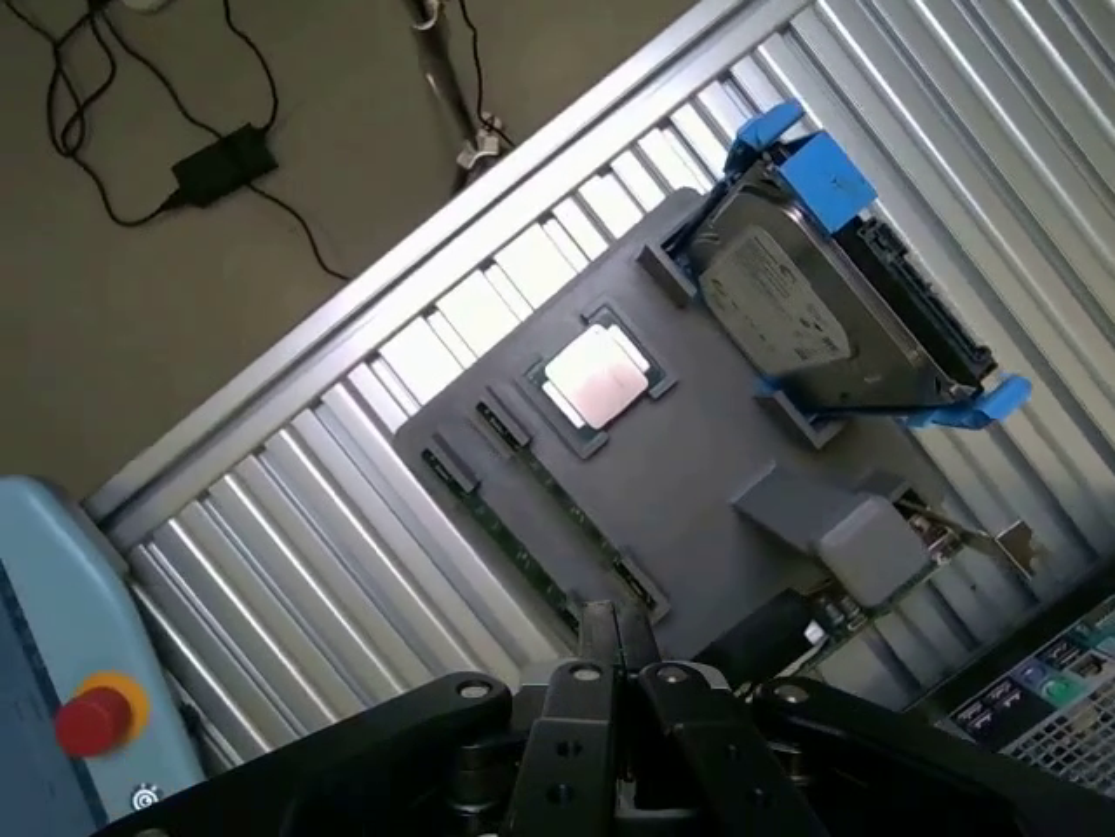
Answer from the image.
(1) If the silvery processor chip at [598, 374] and the power adapter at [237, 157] got mixed up and traded places, where would the power adapter sit relative to the silvery processor chip at [598, 374] afterward, right or left?
Solution: right
(2) From the camera's angle, does the silvery processor chip at [598, 374] head right if it's pushed at the power adapter?
Solution: no
(3) One statement says the red button at [91, 724] is right of the image centre; another says it is left. Which should be rejected, the second or the first?
Solution: the first
(4) Which would you need a smaller bag to carry, the power adapter or the silvery processor chip at [598, 374]?
Solution: the silvery processor chip
